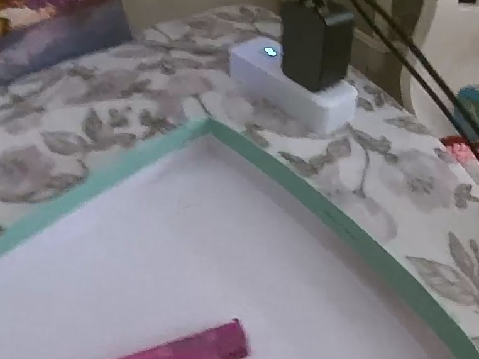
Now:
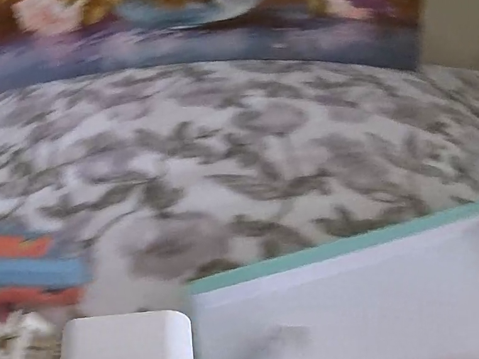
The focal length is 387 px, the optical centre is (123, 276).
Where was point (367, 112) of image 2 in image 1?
[48, 111]
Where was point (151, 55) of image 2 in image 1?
out of view
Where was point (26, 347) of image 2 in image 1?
out of view
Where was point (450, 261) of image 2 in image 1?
[113, 233]
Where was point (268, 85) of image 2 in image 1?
out of view
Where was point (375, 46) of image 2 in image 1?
[73, 36]
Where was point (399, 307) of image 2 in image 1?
[40, 309]
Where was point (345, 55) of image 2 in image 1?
[45, 59]
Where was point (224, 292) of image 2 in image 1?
out of view
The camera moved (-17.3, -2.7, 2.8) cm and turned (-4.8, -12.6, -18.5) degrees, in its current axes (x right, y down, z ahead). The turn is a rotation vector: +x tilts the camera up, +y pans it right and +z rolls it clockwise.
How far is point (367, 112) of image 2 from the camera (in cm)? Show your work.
In image 1: (48, 111)
Lens distortion: too large to triangulate
Estimated depth ≈ 29.3 cm
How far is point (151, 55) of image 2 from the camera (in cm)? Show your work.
In image 1: out of view, so can't triangulate
Estimated depth ≈ 39.6 cm
